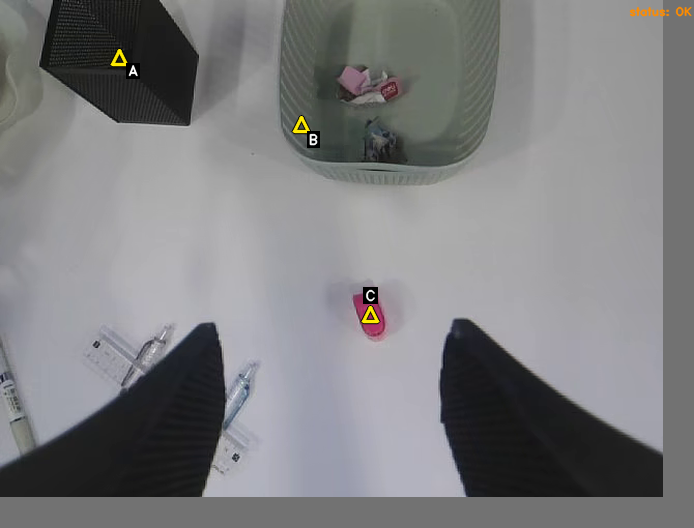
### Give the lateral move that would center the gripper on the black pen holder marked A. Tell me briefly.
Approximately 18.5 cm to the left.

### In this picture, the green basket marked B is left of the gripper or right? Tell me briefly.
left

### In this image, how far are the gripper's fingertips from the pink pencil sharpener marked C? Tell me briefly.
27.1 cm.

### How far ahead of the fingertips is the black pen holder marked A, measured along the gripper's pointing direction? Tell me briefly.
I'd say 40.1 cm.

